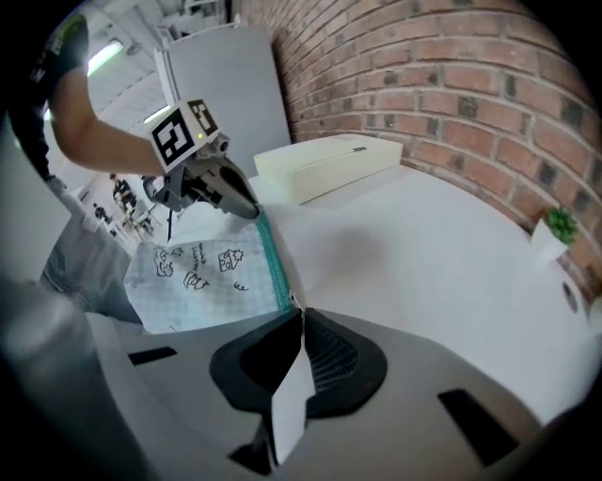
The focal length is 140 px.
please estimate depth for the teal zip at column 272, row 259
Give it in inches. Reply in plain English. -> The range from the camera to the teal zip at column 272, row 259 is 5.5 inches.
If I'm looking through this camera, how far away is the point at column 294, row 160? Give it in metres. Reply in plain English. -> The distance between the lens and the point at column 294, row 160 is 0.245 metres.
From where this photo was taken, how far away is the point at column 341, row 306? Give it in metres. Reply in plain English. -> Looking through the camera, the point at column 341, row 306 is about 0.108 metres away.
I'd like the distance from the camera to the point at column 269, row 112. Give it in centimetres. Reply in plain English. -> From where the picture was taken, the point at column 269, row 112 is about 60.1 centimetres away.
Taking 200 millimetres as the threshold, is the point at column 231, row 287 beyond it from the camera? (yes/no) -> no
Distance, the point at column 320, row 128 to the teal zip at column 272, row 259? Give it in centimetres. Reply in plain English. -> As the crow flies, the point at column 320, row 128 to the teal zip at column 272, row 259 is 68.8 centimetres.
